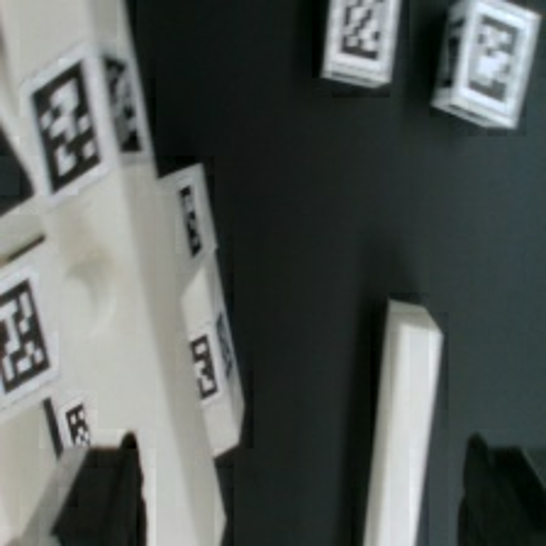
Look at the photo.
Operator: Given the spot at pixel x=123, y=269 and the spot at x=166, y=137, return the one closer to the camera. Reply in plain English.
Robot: Of the spot at pixel x=123, y=269 and the spot at x=166, y=137, nearest the camera position is the spot at pixel x=123, y=269.
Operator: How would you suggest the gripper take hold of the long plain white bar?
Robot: Pinch it across its narrow sides
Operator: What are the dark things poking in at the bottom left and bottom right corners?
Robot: The gripper's fingers
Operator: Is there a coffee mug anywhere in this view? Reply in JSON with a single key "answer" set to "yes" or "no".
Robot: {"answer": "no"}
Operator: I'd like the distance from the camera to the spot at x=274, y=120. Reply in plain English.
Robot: From where the picture was taken, the spot at x=274, y=120 is about 22.5 cm away.
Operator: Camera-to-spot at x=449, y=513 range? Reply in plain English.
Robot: The picture puts the spot at x=449, y=513 at a depth of 24.8 cm.
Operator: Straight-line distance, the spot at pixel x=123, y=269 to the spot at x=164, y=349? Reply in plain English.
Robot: The actual distance between the spot at pixel x=123, y=269 and the spot at x=164, y=349 is close to 2.2 cm.
